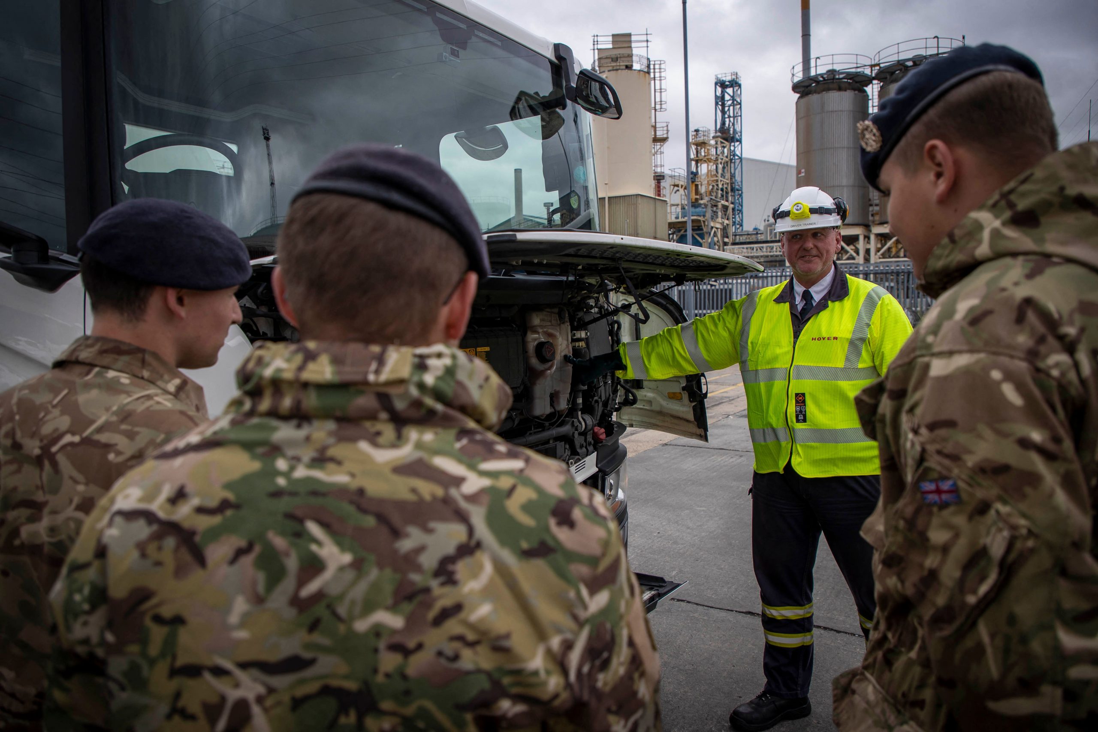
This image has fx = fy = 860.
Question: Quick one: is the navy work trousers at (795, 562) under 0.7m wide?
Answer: yes

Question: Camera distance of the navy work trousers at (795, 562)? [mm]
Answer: Looks like 2919mm.

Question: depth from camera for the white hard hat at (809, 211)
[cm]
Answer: That's 299.7cm.

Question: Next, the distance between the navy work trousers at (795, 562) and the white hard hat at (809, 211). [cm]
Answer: They're about 121.0cm apart.

